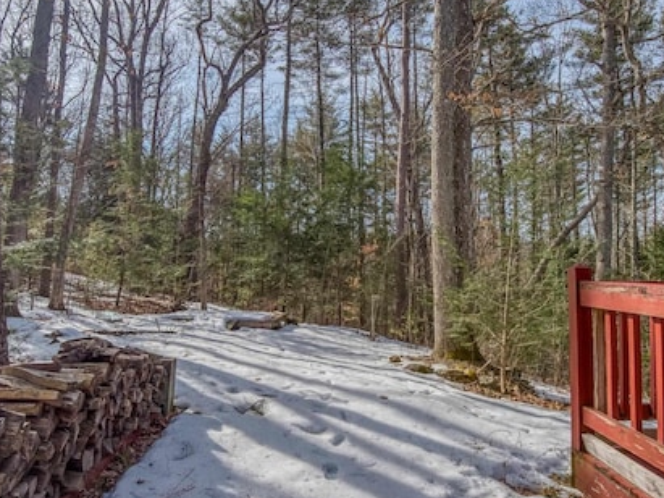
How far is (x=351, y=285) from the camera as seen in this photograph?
43.1 feet

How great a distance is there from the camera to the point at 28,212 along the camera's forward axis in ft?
23.7

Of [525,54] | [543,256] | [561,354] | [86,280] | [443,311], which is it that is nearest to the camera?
[543,256]

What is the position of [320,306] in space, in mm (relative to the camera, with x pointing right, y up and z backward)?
(-287, -1386, -12868)

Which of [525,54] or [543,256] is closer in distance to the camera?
[543,256]

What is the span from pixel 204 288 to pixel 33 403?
7747 mm

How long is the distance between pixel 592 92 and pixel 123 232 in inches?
464

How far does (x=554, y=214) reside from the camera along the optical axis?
5691 mm

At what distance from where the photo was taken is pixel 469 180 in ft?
22.2

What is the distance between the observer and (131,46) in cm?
1402

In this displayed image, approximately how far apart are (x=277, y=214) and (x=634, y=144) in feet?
28.5

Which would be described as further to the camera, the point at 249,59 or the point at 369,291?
the point at 249,59

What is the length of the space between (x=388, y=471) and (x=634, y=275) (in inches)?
618

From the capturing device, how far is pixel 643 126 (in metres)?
9.58

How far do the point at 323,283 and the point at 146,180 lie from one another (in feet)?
15.3

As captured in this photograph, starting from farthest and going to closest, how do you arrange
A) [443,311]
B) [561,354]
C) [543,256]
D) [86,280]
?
1. [86,280]
2. [561,354]
3. [443,311]
4. [543,256]

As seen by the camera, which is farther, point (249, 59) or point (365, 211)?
point (249, 59)

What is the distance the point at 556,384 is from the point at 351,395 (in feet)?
20.3

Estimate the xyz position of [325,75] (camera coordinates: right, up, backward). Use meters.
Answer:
(-0.23, 5.74, -17.53)

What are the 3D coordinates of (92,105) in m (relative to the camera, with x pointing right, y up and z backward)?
(-4.49, 2.68, -9.76)

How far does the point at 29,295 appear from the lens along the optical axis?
9279 mm

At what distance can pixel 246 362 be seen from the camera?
5.77 metres

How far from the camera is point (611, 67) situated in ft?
32.5
